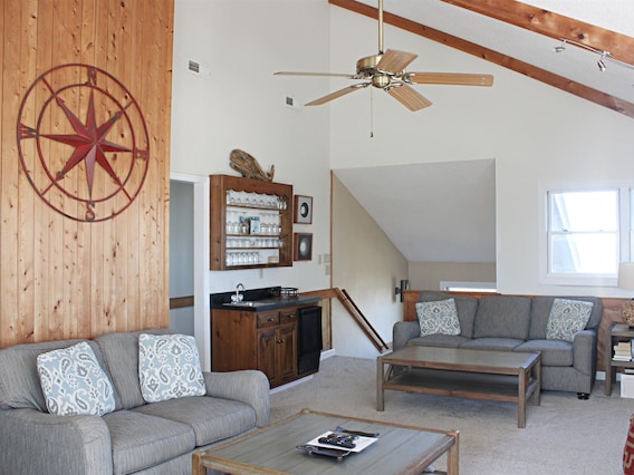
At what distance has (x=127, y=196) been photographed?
458 centimetres

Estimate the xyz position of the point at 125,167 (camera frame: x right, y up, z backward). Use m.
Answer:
(-1.40, 0.51, -4.57)

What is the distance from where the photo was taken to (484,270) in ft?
32.8

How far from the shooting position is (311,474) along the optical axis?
288cm

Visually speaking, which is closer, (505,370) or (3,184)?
(3,184)

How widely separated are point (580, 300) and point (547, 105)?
2230mm

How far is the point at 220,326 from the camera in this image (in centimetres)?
607

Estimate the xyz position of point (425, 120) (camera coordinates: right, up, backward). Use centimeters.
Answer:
(136, 146, -768)

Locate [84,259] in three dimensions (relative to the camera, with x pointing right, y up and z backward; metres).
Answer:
(-1.59, -0.15, -4.25)

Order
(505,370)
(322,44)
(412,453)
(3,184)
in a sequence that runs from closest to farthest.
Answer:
(412,453) → (3,184) → (505,370) → (322,44)

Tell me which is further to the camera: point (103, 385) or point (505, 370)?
point (505, 370)

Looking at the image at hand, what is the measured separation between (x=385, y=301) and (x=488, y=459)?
18.6ft

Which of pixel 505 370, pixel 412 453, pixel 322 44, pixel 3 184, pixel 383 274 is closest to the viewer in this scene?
pixel 412 453

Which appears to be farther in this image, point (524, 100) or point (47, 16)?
point (524, 100)

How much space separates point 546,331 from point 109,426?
15.2ft

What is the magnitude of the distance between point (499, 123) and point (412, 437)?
4858 mm

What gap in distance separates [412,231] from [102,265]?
5.98 metres

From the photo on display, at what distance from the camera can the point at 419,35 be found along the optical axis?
7527mm

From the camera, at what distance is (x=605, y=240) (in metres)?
6.78

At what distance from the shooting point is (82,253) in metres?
4.24

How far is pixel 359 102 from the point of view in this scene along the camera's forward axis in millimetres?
8122

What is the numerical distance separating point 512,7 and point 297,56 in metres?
3.45

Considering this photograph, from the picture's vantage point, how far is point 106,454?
3.14 metres
